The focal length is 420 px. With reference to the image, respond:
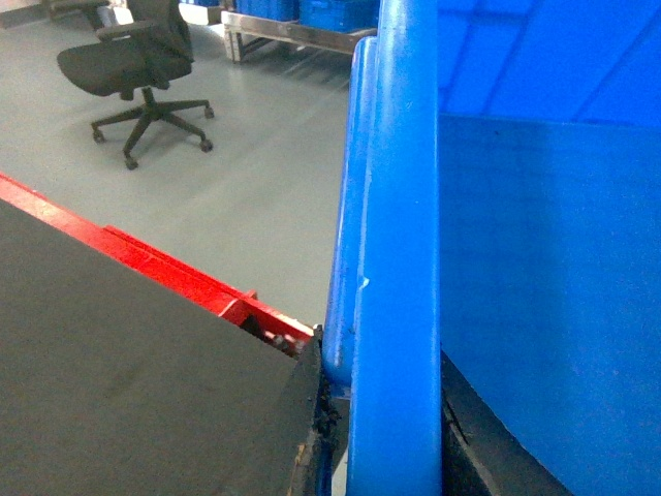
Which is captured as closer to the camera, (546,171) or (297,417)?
(297,417)

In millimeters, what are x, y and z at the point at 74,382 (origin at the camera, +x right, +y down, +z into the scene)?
(-249, 117, 389)

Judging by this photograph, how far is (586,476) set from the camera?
210 mm

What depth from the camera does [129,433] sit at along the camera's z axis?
0.352 metres

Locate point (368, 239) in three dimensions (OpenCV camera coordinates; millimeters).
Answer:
(5, -4, 80)

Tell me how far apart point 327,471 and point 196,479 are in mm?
316

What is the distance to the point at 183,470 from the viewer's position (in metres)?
0.333

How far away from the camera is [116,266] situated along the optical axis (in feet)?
1.598

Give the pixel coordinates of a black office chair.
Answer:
[135, 62]

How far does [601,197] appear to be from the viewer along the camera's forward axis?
26.7cm

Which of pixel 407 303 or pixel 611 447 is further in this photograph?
pixel 611 447

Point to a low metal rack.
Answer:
(280, 25)

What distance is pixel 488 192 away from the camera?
27.1cm

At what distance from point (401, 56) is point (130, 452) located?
37.0 centimetres

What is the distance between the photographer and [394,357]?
71mm

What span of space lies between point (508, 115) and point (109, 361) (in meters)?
0.408

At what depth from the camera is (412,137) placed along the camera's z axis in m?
0.090

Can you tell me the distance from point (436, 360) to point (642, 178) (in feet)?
0.913

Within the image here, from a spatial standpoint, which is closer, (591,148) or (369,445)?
(369,445)
